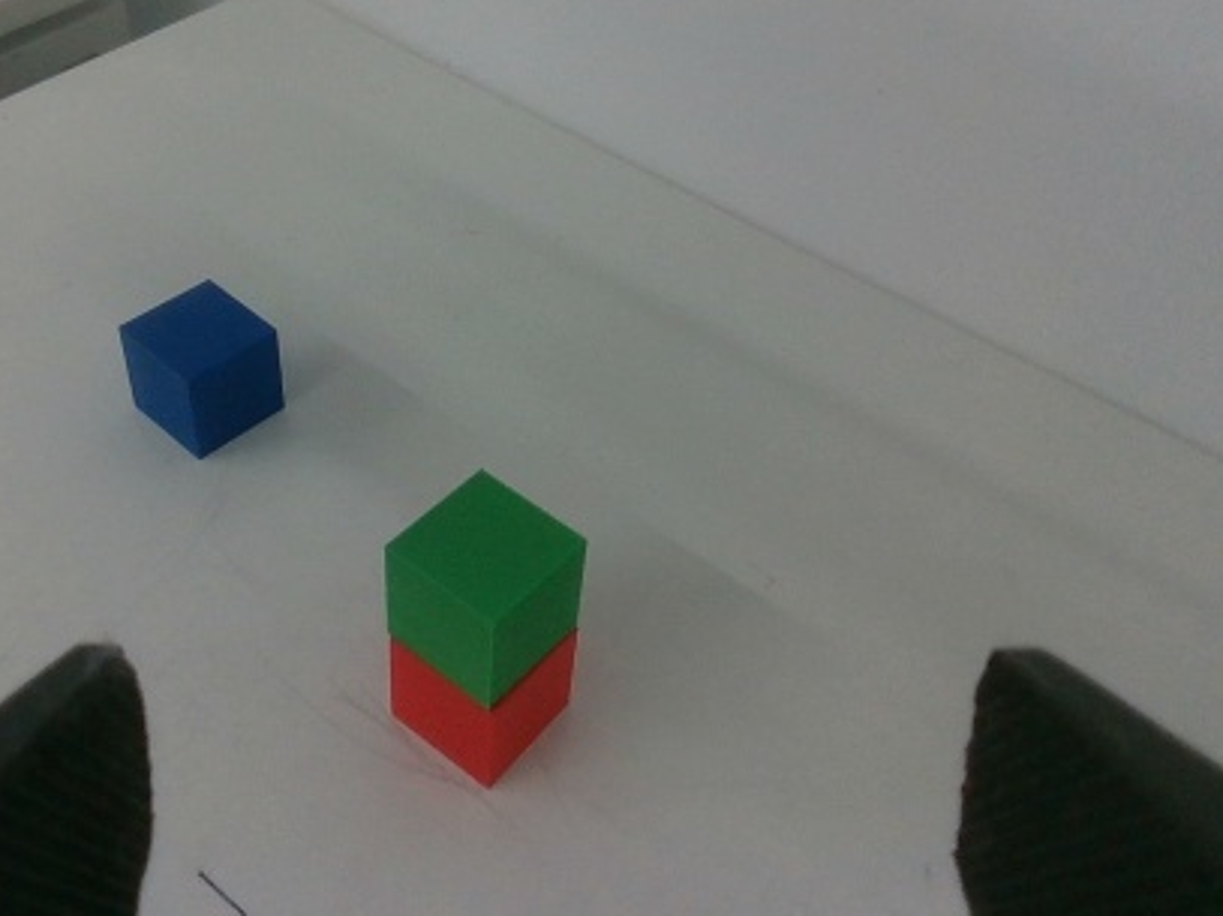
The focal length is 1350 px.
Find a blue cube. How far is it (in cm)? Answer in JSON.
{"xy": [202, 346], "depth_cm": 59.6}
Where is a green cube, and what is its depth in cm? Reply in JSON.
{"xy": [482, 560], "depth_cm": 45.9}
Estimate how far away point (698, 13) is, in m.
0.726
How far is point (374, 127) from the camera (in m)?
0.829
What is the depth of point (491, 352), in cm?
68.5
